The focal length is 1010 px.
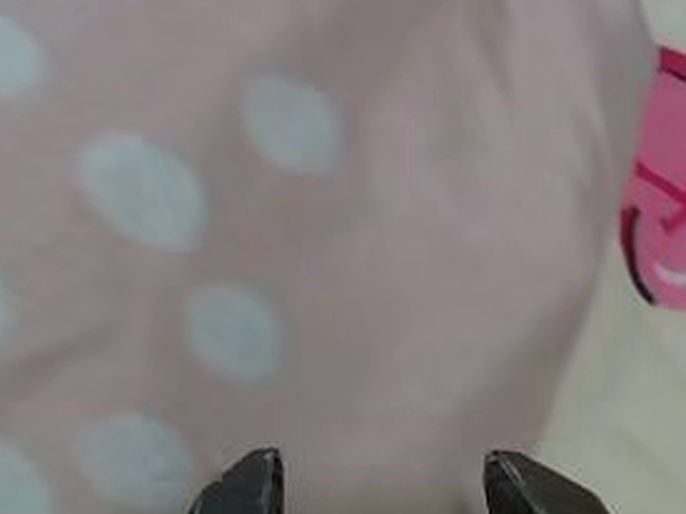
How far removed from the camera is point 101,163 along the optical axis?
135 millimetres

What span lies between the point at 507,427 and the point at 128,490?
59 mm

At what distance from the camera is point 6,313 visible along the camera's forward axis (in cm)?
13.0

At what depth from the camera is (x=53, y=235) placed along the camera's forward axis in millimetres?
132

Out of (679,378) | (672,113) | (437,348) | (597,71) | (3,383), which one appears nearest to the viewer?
(3,383)

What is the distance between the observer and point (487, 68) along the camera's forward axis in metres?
0.168

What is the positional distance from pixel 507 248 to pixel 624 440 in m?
0.071

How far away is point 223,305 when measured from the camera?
137 millimetres

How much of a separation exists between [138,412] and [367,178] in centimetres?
4.9

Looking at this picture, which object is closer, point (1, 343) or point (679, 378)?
point (1, 343)

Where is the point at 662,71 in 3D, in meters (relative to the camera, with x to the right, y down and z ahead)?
(0.082, -0.047, 0.266)

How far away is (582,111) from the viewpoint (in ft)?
0.581

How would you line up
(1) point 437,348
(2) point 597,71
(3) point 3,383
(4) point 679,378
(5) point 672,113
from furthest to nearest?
1. (5) point 672,113
2. (4) point 679,378
3. (2) point 597,71
4. (1) point 437,348
5. (3) point 3,383

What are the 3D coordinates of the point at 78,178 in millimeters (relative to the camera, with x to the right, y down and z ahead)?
(-35, -10, 134)

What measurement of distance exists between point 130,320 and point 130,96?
0.101 ft

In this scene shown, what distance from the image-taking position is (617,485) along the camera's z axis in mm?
202

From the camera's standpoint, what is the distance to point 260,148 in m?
0.144

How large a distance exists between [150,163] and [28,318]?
0.027 metres

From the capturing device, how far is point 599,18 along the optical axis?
18.8 cm

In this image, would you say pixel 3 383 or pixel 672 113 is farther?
pixel 672 113

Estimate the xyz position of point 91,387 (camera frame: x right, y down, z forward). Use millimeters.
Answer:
(-34, 17, 131)

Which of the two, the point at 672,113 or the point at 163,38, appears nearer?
the point at 163,38

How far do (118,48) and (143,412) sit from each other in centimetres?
5.0
